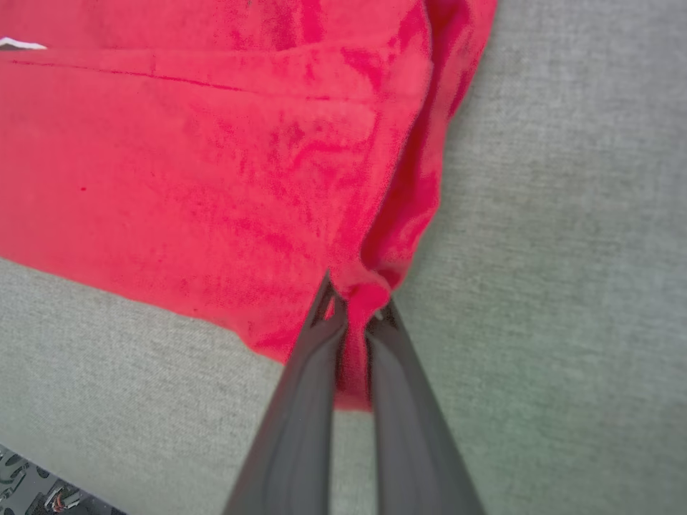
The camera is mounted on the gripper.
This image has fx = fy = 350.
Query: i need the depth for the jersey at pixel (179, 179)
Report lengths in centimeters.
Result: I'd say 12.8 centimeters.
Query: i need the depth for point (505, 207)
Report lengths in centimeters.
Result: I'd say 10.3 centimeters.
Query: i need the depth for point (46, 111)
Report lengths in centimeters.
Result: I'd say 14.0 centimeters.
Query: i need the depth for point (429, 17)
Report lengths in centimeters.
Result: I'd say 10.0 centimeters.
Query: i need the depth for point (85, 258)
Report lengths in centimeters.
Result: I'd say 14.6 centimeters.
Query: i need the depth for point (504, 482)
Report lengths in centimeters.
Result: I'd say 10.9 centimeters.
